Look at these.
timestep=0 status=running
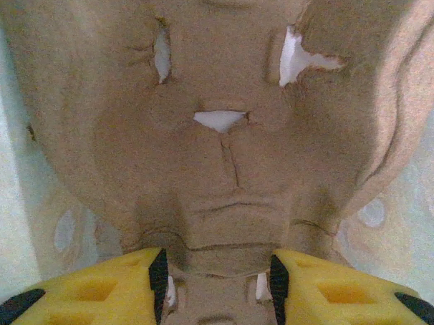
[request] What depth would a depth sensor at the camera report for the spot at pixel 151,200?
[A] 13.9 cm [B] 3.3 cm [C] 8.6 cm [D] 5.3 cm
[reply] C
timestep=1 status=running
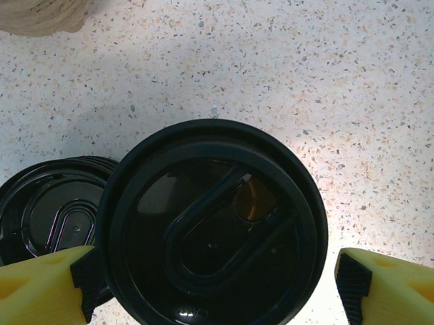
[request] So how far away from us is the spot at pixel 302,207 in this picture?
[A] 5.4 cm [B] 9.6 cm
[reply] B
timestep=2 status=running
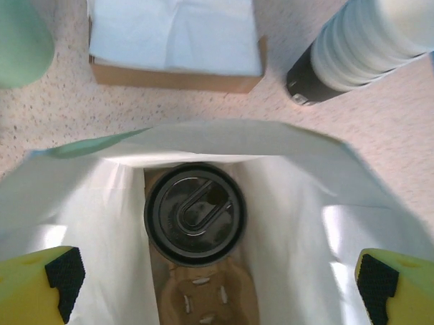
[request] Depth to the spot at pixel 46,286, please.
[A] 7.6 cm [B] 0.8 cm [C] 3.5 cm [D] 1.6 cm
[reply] A
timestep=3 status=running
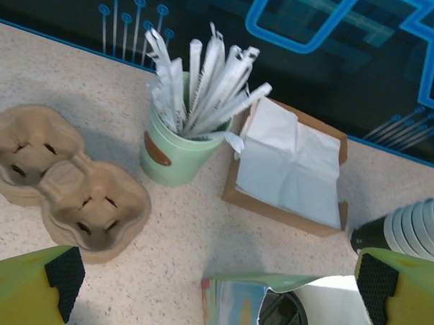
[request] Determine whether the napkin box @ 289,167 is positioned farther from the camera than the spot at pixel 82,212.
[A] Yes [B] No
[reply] A
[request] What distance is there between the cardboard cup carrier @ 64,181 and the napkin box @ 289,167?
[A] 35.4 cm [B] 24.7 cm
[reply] A
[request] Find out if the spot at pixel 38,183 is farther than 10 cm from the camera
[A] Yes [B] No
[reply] A
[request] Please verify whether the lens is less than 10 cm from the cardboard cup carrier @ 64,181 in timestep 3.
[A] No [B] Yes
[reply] A
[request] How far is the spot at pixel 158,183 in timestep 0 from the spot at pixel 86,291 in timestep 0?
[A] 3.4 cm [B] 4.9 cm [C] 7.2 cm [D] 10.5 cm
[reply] A
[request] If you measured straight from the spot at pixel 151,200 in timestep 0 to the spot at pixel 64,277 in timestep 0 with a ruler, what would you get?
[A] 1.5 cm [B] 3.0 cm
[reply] B
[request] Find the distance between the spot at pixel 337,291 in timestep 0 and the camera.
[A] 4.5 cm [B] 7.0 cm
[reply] B
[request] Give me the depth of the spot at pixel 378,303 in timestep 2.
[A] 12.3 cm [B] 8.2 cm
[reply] B
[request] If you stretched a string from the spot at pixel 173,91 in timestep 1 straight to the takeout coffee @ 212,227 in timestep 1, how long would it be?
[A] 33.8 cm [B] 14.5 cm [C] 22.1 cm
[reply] B
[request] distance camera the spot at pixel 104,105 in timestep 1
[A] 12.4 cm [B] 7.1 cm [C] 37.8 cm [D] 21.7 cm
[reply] D
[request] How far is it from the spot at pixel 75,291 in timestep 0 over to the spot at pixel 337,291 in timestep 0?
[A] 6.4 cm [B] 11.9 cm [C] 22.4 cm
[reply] A
